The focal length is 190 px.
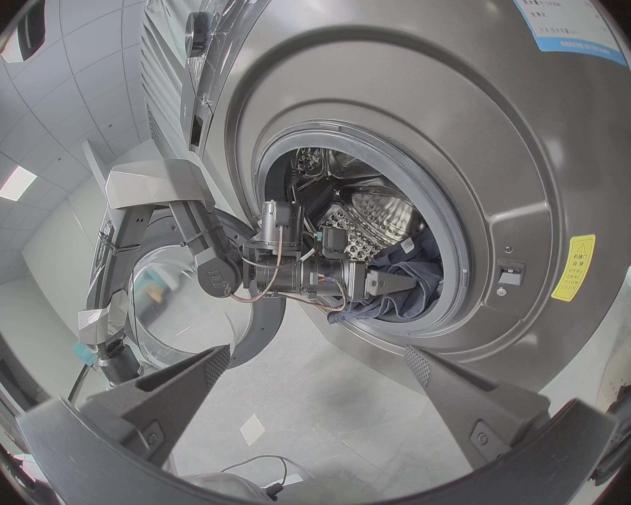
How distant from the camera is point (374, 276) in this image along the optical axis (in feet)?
0.687

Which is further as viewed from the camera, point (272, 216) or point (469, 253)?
point (272, 216)

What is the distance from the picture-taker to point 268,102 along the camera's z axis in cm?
14.9

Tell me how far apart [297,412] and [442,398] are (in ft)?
2.044

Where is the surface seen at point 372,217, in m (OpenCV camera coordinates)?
(0.168, -0.102, 0.534)

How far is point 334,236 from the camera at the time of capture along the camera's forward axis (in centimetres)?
21.9

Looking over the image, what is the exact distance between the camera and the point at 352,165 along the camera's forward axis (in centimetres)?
48.3

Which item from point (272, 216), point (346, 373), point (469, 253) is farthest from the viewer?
point (346, 373)

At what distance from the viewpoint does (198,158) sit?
0.349 meters

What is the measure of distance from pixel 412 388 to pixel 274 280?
48.1 cm

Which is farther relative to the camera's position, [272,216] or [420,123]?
[272,216]

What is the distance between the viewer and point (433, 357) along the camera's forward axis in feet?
0.240

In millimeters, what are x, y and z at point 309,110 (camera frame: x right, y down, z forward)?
(-4, -117, 132)

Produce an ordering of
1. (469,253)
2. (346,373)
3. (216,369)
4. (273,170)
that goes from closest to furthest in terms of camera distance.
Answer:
(216,369)
(469,253)
(273,170)
(346,373)

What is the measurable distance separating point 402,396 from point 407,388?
2.5 cm

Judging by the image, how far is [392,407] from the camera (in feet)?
1.271

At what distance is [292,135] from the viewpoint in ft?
0.518

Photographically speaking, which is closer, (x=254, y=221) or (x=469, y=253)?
(x=469, y=253)

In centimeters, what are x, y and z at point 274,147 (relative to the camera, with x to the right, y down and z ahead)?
(-4.4, -11.4, 18.4)

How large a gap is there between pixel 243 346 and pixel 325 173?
53.0 cm

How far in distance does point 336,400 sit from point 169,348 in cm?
48.8

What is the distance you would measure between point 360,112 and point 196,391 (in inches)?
7.27

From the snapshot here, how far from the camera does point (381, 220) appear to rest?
51.8 cm
